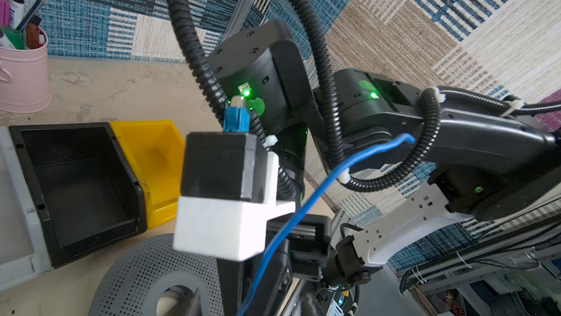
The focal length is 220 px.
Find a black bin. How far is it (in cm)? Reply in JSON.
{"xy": [86, 192], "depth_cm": 37.6}
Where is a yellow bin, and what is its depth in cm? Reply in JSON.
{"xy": [152, 142], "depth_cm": 47.7}
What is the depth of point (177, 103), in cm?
63.8
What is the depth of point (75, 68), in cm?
50.8
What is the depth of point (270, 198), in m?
0.097
